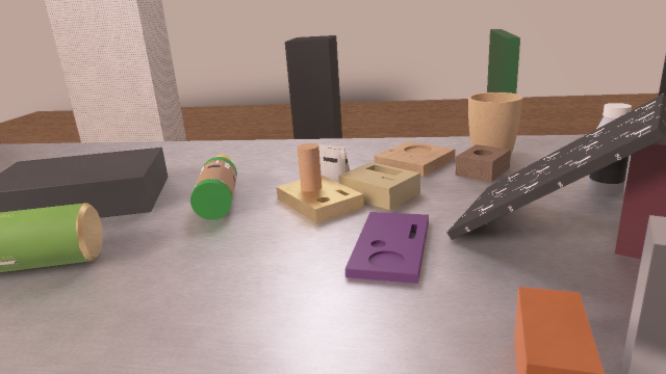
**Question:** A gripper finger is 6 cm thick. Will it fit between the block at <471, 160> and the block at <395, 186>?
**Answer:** Yes

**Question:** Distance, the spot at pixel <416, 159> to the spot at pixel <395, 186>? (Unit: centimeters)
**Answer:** 15

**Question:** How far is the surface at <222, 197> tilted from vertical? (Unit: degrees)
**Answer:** 0

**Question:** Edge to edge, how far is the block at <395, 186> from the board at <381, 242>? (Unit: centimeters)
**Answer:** 3

